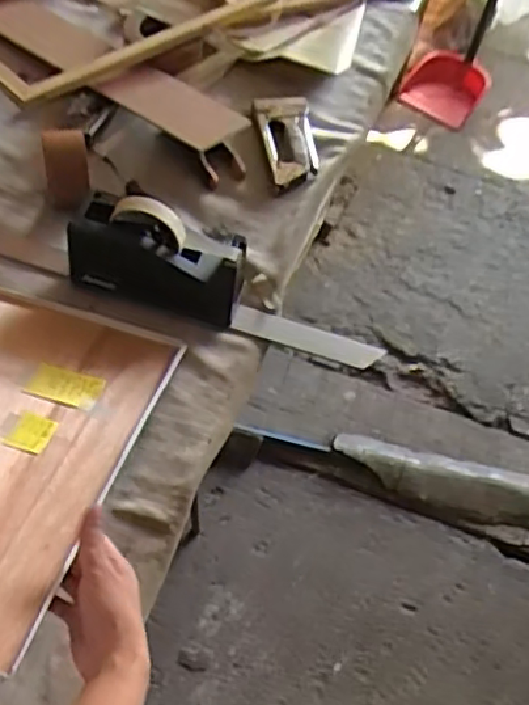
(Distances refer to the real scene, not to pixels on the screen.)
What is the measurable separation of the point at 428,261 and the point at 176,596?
3.703 feet

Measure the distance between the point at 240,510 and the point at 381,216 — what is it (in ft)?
3.201

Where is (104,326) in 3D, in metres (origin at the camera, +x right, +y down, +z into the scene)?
(-0.186, -0.028, 0.882)

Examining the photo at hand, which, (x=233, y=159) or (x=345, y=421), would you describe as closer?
(x=233, y=159)

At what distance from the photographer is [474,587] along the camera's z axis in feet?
5.163

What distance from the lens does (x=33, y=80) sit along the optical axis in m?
1.110

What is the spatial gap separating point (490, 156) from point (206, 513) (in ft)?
4.943

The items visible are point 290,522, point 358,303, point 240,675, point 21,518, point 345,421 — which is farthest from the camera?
point 358,303

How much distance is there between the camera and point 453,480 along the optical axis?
1.707 m

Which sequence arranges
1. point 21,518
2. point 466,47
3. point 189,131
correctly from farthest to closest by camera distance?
1. point 466,47
2. point 189,131
3. point 21,518

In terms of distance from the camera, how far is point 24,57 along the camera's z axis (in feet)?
3.735

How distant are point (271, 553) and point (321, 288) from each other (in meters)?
0.801

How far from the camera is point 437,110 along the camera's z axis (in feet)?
8.129

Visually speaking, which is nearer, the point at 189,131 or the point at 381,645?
the point at 189,131

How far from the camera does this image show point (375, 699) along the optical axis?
4.610ft

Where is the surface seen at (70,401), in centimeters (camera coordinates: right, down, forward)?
(-20.1, 5.1, 77.7)

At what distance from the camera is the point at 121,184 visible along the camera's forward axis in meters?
1.068

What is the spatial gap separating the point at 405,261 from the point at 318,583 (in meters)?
0.942

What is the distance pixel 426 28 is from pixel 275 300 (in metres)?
1.854

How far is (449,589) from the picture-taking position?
5.108ft

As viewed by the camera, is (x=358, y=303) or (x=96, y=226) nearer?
(x=96, y=226)

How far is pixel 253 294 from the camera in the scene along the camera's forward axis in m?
0.975

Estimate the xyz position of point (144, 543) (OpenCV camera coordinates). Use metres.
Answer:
(-0.120, 0.191, 0.743)
